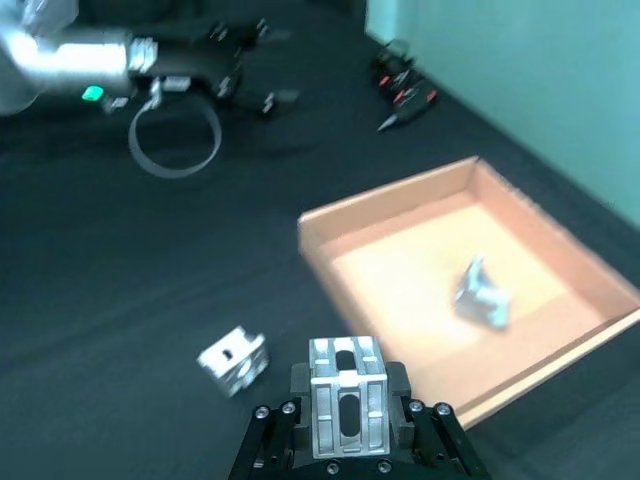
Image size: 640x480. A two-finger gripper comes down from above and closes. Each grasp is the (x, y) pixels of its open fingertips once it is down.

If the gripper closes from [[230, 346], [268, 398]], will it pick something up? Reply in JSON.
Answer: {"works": true}

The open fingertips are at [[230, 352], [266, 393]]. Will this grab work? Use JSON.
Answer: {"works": true}

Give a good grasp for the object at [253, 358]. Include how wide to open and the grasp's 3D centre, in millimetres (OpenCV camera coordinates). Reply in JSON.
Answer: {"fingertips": [[203, 417], [283, 336]], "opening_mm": 77, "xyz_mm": [-52, 94, 277]}

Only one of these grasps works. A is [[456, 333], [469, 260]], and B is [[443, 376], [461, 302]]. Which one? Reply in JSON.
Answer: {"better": "A", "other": "finger_hits_object"}

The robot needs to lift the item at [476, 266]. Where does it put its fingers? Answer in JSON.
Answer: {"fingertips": [[477, 330], [484, 273]]}

